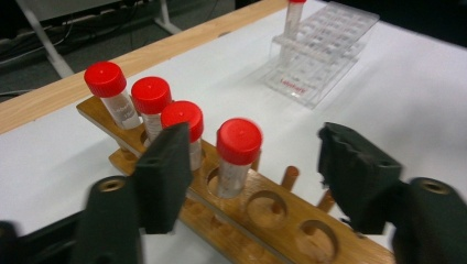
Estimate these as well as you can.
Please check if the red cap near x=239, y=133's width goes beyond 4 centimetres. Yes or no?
no
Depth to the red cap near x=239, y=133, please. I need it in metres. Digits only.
0.100
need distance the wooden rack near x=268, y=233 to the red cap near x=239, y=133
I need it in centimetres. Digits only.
6.1
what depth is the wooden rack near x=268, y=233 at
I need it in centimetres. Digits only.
12.6
